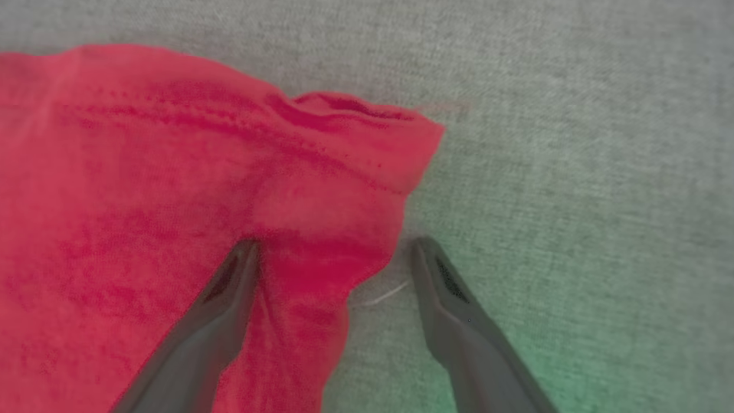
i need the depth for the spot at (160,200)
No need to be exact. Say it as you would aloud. Nine centimetres
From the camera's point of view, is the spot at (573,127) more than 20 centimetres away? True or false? False
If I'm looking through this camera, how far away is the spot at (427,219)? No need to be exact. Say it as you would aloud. Ten centimetres
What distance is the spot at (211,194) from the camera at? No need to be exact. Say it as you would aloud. Nine centimetres
